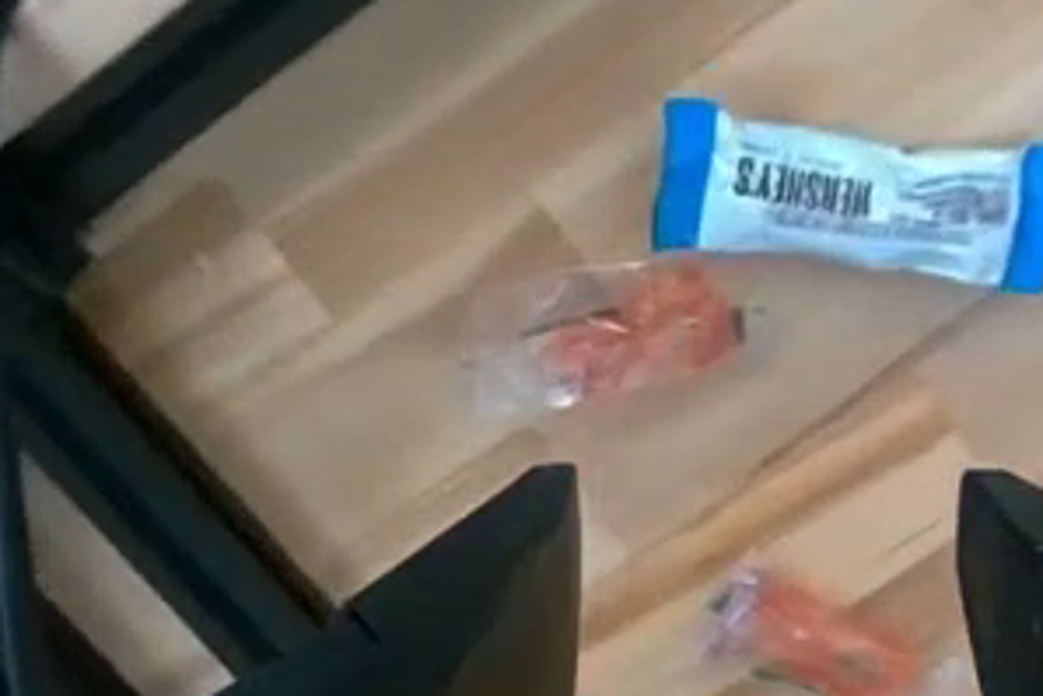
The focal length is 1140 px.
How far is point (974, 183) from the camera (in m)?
0.246
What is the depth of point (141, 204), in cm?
25.4
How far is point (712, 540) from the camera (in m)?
0.280
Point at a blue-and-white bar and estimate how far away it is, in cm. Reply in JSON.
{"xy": [869, 201], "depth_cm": 24.6}
